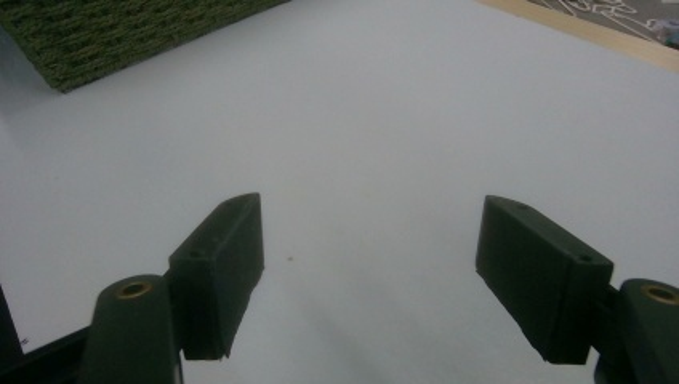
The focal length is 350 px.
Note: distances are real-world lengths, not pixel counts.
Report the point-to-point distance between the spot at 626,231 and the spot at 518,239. 183 millimetres
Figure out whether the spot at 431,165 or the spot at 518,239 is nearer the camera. the spot at 518,239
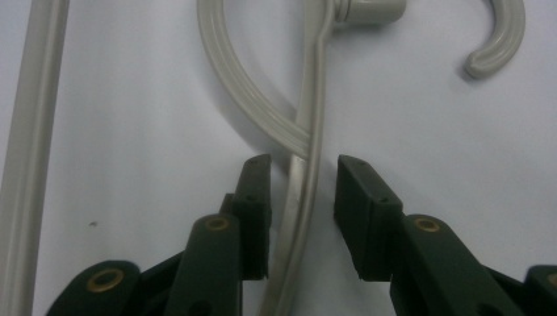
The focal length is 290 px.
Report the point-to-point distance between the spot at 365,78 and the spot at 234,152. 62 millimetres
